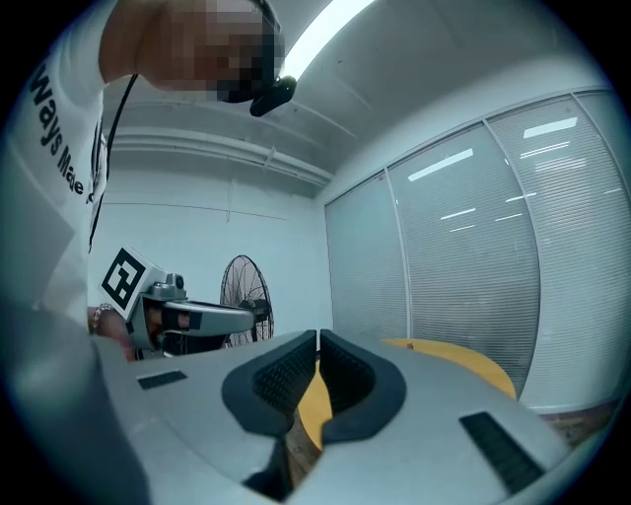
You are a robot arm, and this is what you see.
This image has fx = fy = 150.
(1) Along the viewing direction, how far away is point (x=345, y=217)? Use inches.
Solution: about 77.8 in
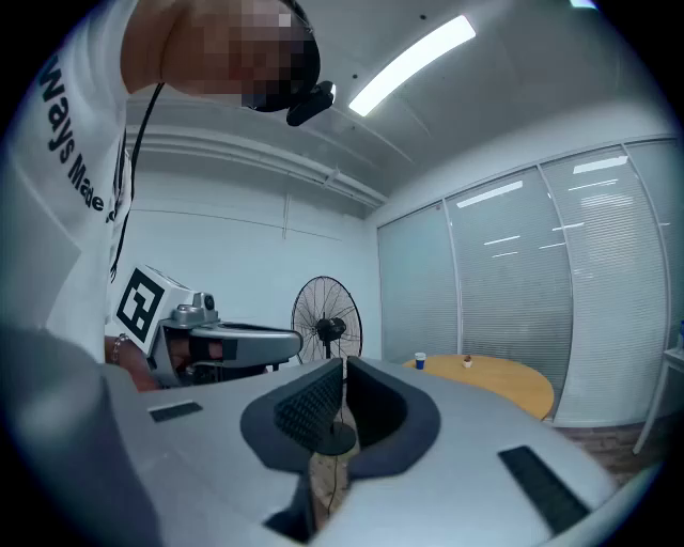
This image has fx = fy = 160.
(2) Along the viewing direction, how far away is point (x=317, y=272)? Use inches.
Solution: about 81.9 in
